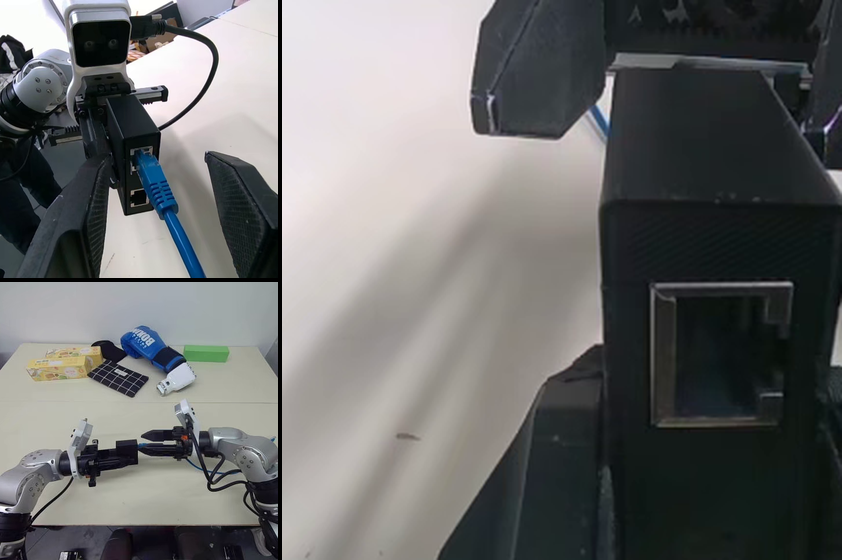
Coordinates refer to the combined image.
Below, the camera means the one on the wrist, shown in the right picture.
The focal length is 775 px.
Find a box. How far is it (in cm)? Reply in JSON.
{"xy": [724, 352], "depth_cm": 7.0}
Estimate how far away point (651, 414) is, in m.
0.071
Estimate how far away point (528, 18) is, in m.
0.117
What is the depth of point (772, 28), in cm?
16.3
